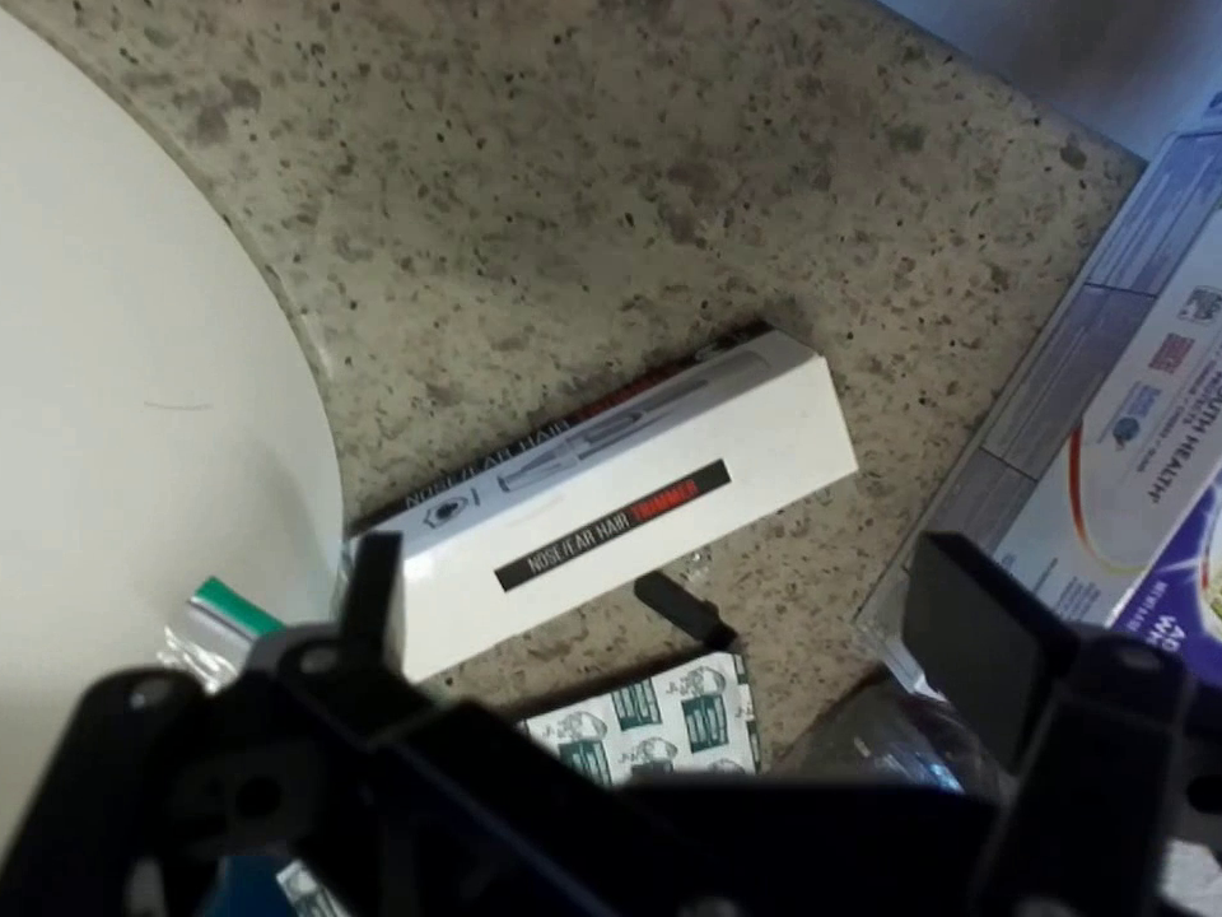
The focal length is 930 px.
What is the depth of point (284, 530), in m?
0.313
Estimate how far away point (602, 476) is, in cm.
27.5
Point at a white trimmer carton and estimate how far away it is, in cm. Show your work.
Location: (623, 522)
Opposite edges: (567, 422), (642, 573)
Apparent size = √((642 − 567)² + (573 − 422)²) = 169 px
Real size ≈ 5.3 cm
Depth = focal length × real size ÷ apparent size = 930 × 5.3 ÷ 169 = 29.2 cm
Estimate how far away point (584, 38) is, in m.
0.269
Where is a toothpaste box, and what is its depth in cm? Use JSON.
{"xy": [1183, 395], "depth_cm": 25.6}
